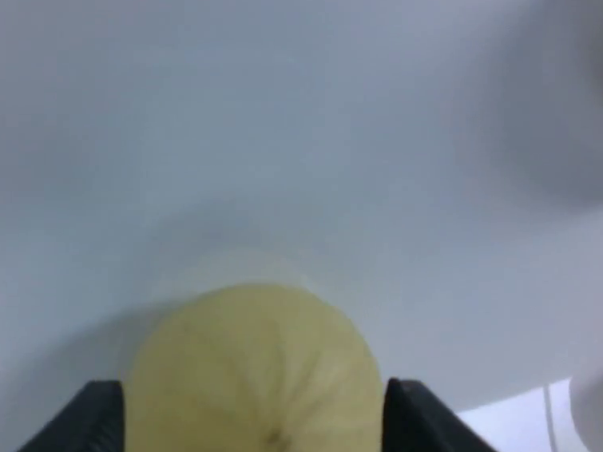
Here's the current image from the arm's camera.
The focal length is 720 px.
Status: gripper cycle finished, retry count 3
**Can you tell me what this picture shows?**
A blurry close-up shows a rounded yellowish object between two dark gripper fingers, with a smooth pale grey-blue surface behind it.

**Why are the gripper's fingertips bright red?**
They aren't red; the fingertips are dark, close to black.

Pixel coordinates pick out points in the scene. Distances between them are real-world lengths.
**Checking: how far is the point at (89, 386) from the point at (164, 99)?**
The estimated distance from the point at (164, 99) to the point at (89, 386) is 7.1 centimeters.

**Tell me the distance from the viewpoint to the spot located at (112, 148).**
From the lens, the spot located at (112, 148) is about 15.5 centimeters away.

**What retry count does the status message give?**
The status message gives a retry count of 3.

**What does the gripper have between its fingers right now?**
a rounded, pale yellow object

